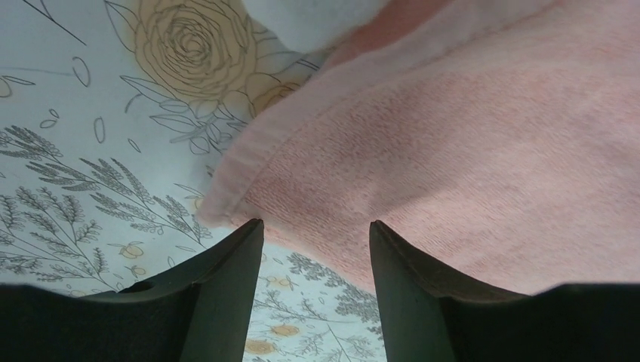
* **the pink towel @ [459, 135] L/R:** Right.
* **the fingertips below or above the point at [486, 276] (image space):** Above.
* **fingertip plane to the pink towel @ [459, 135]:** 2.0 centimeters.
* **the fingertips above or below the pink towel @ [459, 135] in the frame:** Below.
